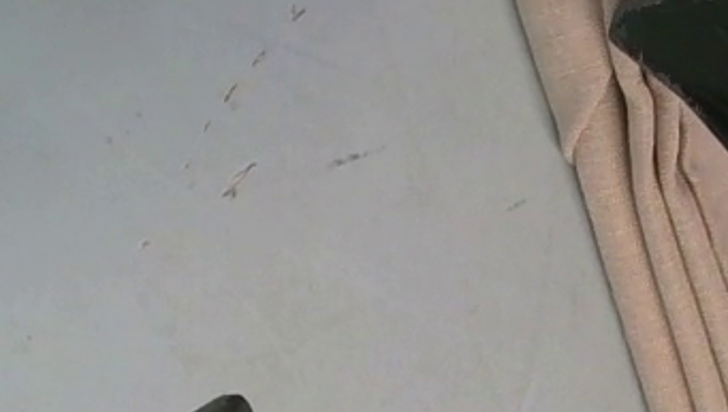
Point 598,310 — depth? 29.8 cm.
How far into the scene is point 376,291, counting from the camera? 25.0 cm.
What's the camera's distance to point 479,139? 26.6 cm.
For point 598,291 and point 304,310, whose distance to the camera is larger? Point 598,291.
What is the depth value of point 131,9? 21.4 cm.
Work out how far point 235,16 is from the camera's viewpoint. 22.6 cm.
